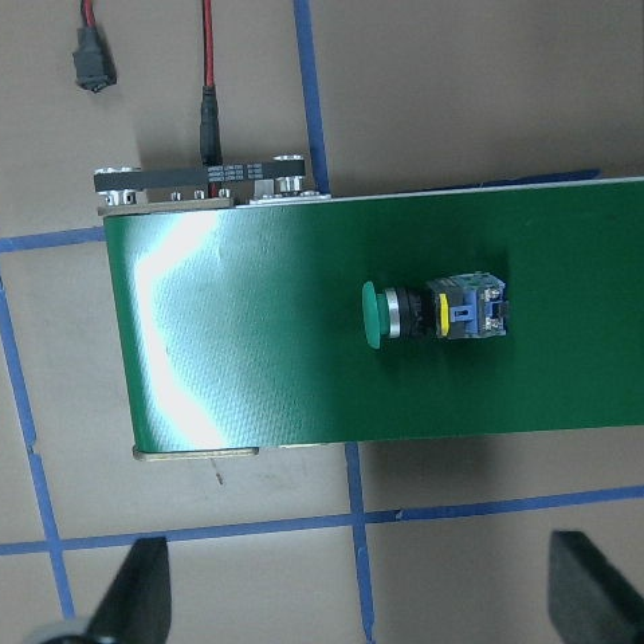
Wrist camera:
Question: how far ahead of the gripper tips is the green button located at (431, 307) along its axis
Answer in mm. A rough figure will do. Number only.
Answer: 187

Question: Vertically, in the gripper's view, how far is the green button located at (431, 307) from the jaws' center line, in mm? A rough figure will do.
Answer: 46 up

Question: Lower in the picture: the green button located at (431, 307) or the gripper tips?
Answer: the gripper tips

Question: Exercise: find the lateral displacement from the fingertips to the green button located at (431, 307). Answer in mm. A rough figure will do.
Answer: 55 right

